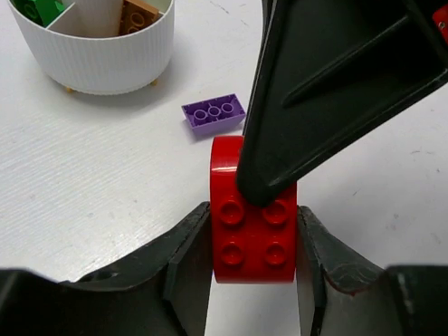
Which direction, right or left, must x grow across the image so that the red arched lego seen at (253, 237) gets a larger x than the green lego seen at (34, 2)?
[a] right
[b] left
[a] right
Drawing a vertical divider line midway between the red arched lego seen at (253, 237) and the green lego seen at (34, 2), which side of it is the red arched lego seen at (253, 237) on, left or right?
[a] left
[b] right
[b] right
If the red arched lego seen at (253, 237) and the green lego seen at (34, 2) were lined up directly in front of the lens without changing how far each is from it, which would stay fully visible, the green lego seen at (34, 2) or the red arched lego seen at (253, 237)?
[a] the red arched lego
[b] the green lego
[a] the red arched lego
If the robot collected items in top-down order as shown in the photo, which of the purple lego seen at (214, 115) or the green lego seen at (34, 2) would be collected later?
[a] the green lego
[b] the purple lego
[b] the purple lego
First claim: the purple lego seen at (214, 115) is not nearer the camera than the red arched lego seen at (253, 237). Second claim: the red arched lego seen at (253, 237) is not nearer the camera than the purple lego seen at (214, 115). Which is mistaken, the second claim or the first claim?
[a] the second claim
[b] the first claim
[a] the second claim
